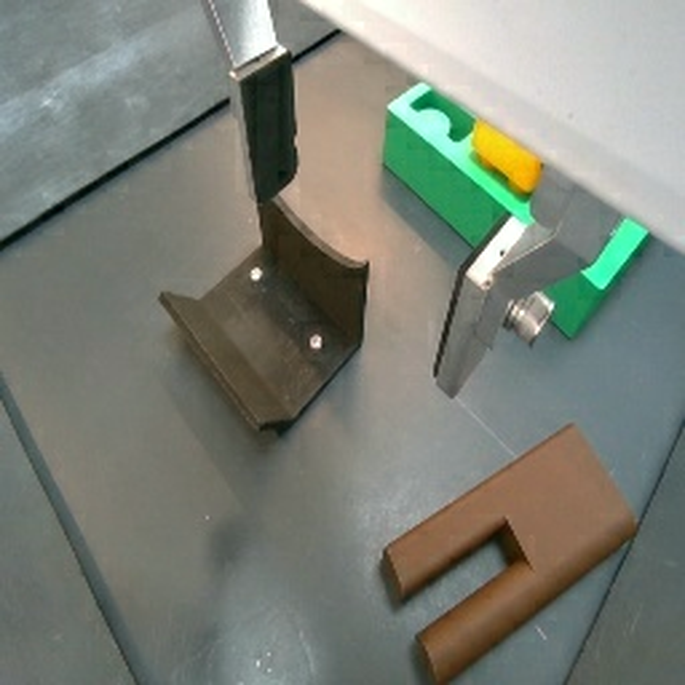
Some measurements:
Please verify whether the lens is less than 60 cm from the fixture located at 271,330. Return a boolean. true
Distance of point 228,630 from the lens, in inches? 10.0 in
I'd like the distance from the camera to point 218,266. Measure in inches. 15.0 in
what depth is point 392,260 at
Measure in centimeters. 38.6 cm
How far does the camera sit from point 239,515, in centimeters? 28.4 cm
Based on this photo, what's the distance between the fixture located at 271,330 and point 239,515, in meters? 0.113 m
